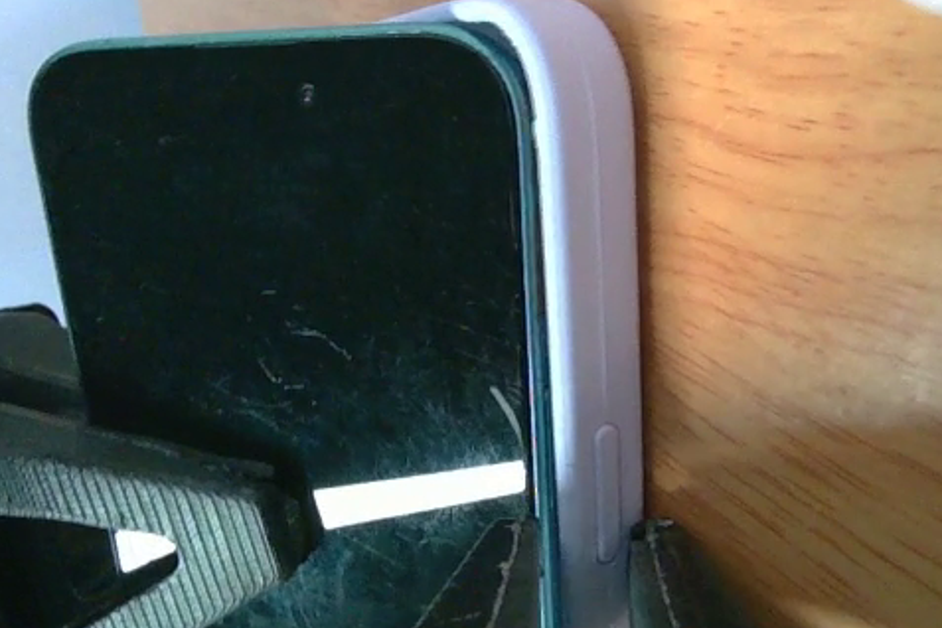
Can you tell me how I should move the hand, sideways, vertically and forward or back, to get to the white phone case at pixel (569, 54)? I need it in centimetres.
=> Move 0.2 centimetres to the left, 5.8 centimetres up and 1.3 centimetres forward.
